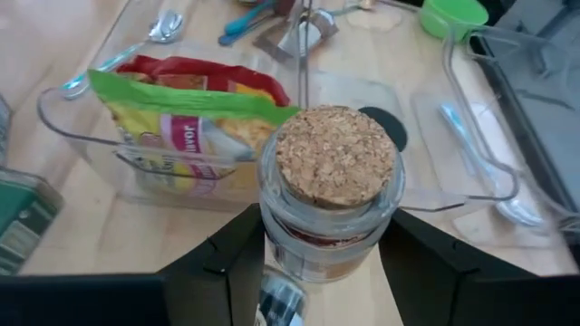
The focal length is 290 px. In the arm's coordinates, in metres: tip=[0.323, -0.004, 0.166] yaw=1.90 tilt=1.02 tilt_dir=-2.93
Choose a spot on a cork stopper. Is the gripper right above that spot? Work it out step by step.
Cork stopper: pixel (335, 163)
Going straight down, the gripper lands at: (319, 215)
Gap right in the picture: about -0.008 m, after correcting for the viewing angle (in raw pixels, the point is right of the landing spot)
Gap up in the picture: about -0.009 m, after correcting for the viewing angle (in raw pixels, the point is above the landing spot)
Picture right, in the arm's axes = (cos(yaw), sin(yaw)) = (cos(1.90), sin(1.90)) = (-0.323, 0.946)
Picture up, in the arm's axes = (-sin(yaw), cos(yaw)) = (-0.946, -0.323)
Move = gap right * picture right + gap up * picture up = -0.008 * (-0.323, 0.946) + (-0.009) * (-0.946, -0.323) = (0.011, -0.005) m
Target = tip + move = (0.323, -0.004) + (0.011, -0.005) = (0.334, -0.009) m
Distance to move = sqrt(0.011^2 + (-0.005)^2) = 0.012 m
Lined up (within 0.02 m)? 0.012 < 0.02, so yes
